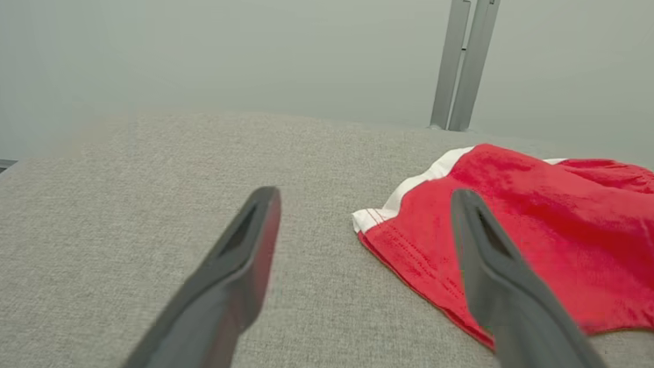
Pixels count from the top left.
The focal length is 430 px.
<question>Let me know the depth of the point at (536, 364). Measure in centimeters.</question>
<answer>roughly 6.7 centimeters</answer>
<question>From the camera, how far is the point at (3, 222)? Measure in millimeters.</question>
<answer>roughly 319 millimeters</answer>
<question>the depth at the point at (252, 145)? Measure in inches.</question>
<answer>roughly 16.6 inches</answer>
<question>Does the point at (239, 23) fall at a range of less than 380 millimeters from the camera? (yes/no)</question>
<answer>no</answer>
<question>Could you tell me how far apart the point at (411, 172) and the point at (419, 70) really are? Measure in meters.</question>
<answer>roughly 0.434 meters</answer>
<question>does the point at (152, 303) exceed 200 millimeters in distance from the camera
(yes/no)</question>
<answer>yes</answer>
